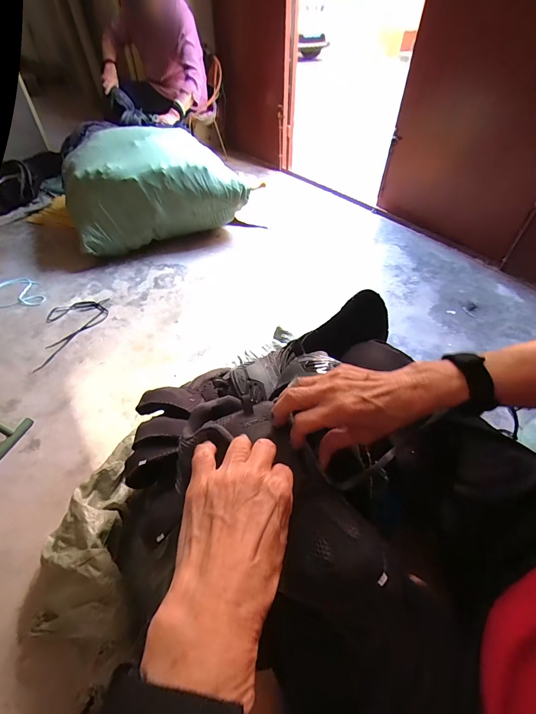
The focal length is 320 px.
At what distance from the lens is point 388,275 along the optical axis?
137.6 centimetres

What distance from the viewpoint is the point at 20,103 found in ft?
6.40

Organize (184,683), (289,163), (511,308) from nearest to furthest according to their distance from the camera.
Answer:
(184,683)
(511,308)
(289,163)

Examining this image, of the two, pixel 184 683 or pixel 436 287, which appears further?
pixel 436 287

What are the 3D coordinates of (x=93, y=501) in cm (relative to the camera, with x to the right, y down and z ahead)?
(-34.7, 28.7, 63.9)

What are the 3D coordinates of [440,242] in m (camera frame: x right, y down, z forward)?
(0.858, -0.567, 1.593)

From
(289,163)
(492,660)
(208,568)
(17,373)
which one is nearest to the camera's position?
(208,568)

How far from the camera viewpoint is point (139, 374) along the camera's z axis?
98.9 centimetres

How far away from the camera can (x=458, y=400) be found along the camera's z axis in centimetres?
29.7

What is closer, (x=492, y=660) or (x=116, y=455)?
(x=492, y=660)

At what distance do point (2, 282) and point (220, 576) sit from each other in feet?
5.10

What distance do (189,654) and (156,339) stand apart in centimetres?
103.9

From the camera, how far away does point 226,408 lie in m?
0.39

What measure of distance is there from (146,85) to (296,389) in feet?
9.19

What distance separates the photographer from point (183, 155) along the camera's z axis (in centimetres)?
144.5

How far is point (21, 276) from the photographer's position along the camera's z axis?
4.367ft

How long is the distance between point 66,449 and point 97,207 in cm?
90.3

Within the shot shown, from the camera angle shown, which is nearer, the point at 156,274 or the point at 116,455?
the point at 116,455

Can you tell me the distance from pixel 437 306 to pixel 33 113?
8.706 feet

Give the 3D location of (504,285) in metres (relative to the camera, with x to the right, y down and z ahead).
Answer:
(0.956, -0.288, 1.300)

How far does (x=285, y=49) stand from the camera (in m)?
1.71

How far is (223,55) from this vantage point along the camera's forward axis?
2.12 meters

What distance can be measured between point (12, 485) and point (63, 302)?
2.322 feet
